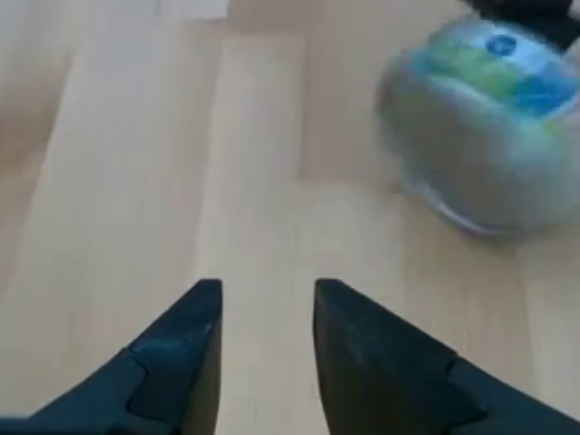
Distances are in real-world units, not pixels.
(1) How far is it from the spot at (149, 33) over to the spot at (318, 238)?
Solution: About 17.0 centimeters.
(2) Camera distance of the spot at (318, 238)?
Solution: About 27.1 centimeters.
(3) Depth reading at the spot at (506, 38)?
Solution: About 21.3 centimeters.
(4) Give me the direct distance from the spot at (506, 38) to the spot at (368, 183).
Solution: About 9.1 centimeters.
(5) Say which is nearer to the lens: the spot at (517, 17) or the spot at (127, 91).
Solution: The spot at (517, 17).
(6) Tell me the distance from the viewpoint to the spot at (149, 33).
Solution: About 34.3 centimeters.
(7) Could you estimate how far the spot at (278, 109) is from the camera?
Solution: About 30.7 centimeters.
